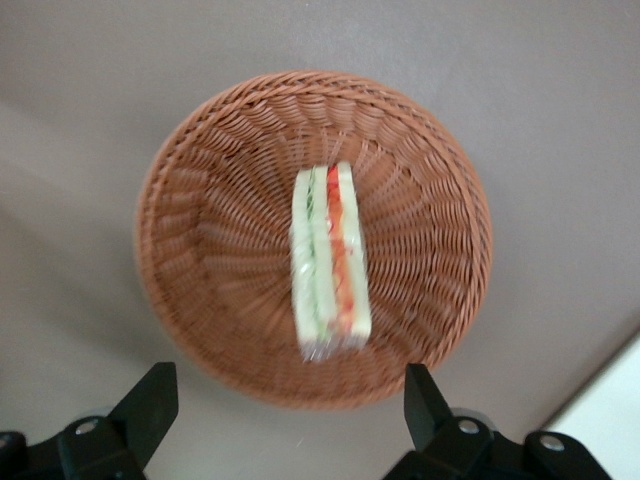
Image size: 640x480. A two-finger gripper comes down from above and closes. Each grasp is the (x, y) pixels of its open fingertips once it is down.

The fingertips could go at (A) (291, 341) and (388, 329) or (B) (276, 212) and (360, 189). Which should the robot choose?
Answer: A

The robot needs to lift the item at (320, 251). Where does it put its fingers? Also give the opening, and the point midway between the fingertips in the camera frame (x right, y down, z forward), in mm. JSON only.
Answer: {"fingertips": [[288, 311], [382, 293]], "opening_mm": 68, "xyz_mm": [8, 40, 275]}

